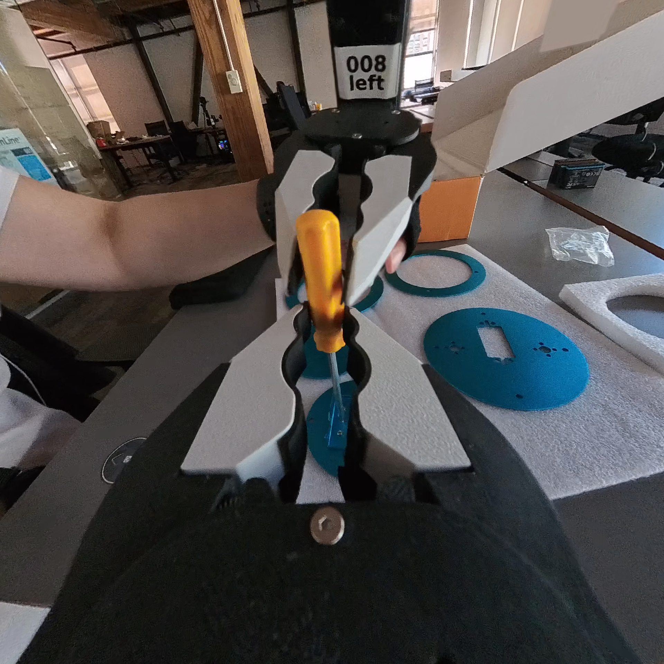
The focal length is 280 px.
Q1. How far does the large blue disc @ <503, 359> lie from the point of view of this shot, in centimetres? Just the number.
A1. 22.9

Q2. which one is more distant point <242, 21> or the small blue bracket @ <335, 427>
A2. point <242, 21>

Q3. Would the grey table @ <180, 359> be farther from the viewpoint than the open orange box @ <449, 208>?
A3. no

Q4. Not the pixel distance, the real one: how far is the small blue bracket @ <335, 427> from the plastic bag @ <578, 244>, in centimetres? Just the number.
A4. 36.9

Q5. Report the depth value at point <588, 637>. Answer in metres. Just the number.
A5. 0.041

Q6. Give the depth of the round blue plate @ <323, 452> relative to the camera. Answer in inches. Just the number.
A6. 7.3

